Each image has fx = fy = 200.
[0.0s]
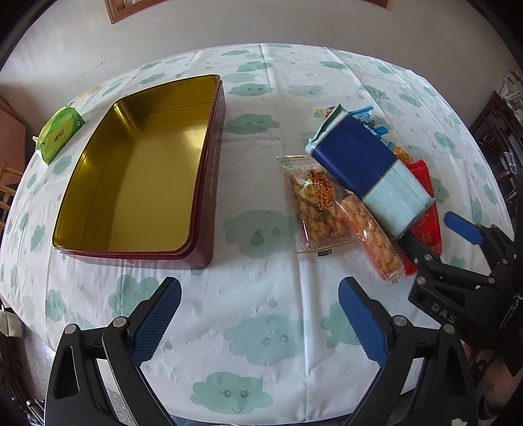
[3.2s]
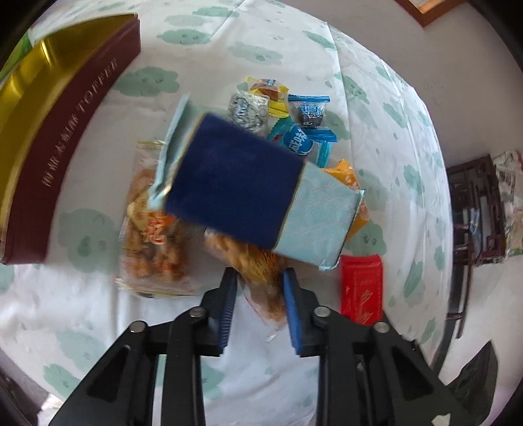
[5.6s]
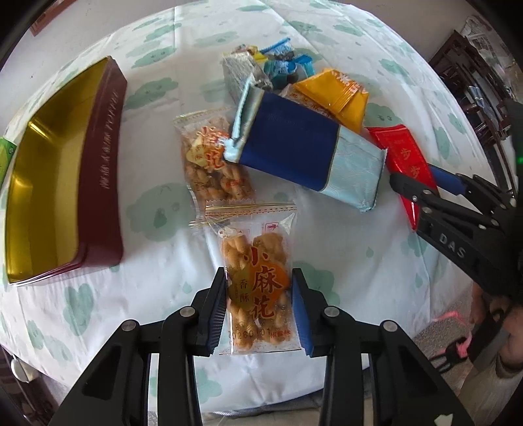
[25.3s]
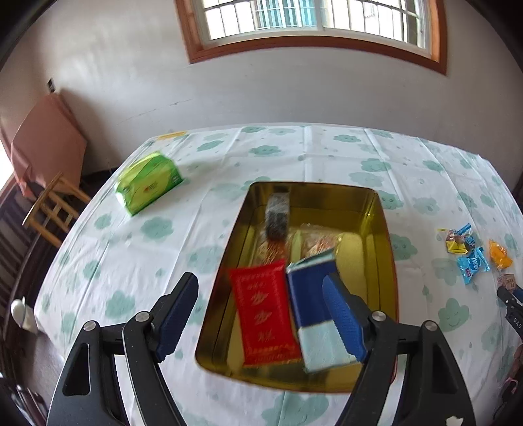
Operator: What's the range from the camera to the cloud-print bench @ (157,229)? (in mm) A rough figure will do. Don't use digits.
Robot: three hundred nine millimetres
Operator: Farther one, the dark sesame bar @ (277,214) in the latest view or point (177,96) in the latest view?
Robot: point (177,96) in the latest view
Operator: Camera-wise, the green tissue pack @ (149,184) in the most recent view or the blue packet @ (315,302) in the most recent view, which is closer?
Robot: the blue packet
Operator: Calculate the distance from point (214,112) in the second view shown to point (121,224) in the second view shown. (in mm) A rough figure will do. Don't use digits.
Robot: one hundred twelve millimetres
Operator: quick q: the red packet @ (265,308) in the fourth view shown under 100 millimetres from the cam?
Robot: no
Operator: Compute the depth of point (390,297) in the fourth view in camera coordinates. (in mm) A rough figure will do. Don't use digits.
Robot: one hundred fifty-seven millimetres
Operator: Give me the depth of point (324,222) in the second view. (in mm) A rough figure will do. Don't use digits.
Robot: one hundred six millimetres
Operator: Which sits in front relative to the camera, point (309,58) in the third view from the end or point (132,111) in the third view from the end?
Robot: point (132,111) in the third view from the end
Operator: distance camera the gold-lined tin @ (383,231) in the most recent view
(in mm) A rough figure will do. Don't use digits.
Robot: one hundred ninety-nine millimetres
